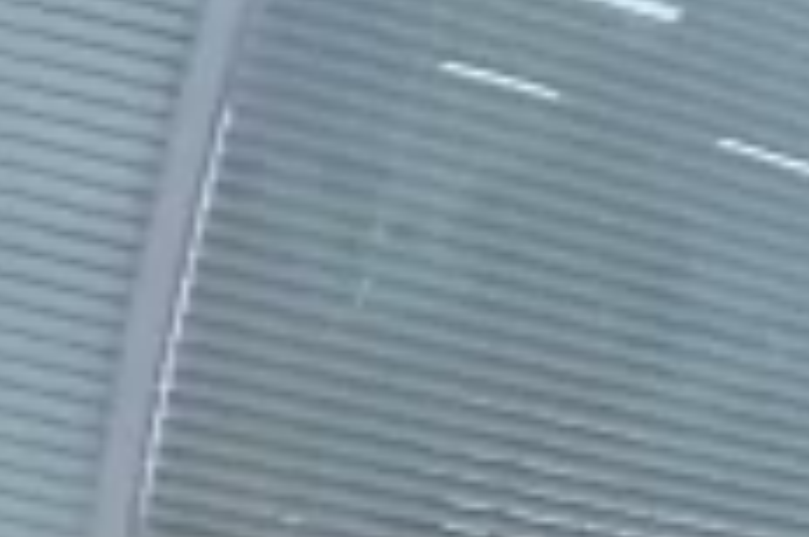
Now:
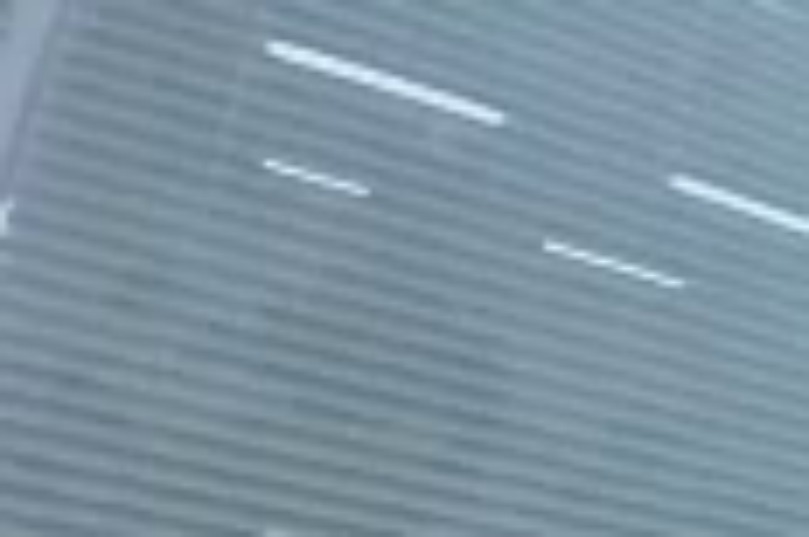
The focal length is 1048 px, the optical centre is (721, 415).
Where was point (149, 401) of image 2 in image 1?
[360, 282]
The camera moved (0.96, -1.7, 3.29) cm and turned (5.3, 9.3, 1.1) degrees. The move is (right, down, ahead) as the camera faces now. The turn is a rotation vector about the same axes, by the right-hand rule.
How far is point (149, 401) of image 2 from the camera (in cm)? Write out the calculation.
In image 1: (360, 282)
Lens distortion: too large to triangulate
Depth by eye: about 77.4 cm
